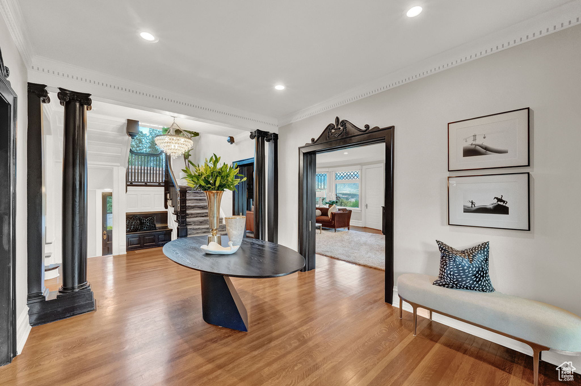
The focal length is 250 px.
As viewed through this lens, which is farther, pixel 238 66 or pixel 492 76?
pixel 238 66

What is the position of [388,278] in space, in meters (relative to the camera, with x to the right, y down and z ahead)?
(1.17, 1.03, 2.97)

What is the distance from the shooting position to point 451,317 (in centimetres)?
212

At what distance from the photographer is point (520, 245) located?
6.86 ft

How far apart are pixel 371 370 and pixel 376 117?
104 inches

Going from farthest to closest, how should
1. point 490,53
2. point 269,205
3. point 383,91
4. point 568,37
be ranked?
point 269,205 > point 383,91 > point 490,53 > point 568,37

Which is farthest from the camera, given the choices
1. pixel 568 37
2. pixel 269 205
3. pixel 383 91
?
pixel 269 205

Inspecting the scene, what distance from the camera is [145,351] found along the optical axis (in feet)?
6.66

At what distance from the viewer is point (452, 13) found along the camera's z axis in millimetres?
1896

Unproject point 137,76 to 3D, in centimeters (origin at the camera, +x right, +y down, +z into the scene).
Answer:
(-180, -136, 292)

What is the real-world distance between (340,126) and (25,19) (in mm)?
3240

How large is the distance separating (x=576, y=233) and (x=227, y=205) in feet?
22.0

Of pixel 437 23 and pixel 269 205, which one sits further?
pixel 269 205

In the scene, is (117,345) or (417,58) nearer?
(117,345)

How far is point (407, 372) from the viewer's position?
182 centimetres

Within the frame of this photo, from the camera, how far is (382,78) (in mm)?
2959

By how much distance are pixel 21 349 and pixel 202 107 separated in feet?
10.4

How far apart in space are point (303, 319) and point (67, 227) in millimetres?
2688

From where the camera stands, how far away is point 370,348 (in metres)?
2.10

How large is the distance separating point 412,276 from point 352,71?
2.31 metres

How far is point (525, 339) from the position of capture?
5.78ft

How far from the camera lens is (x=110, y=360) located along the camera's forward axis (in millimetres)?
1916

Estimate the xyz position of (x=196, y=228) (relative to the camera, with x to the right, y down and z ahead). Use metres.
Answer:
(-2.33, 0.88, 6.17)
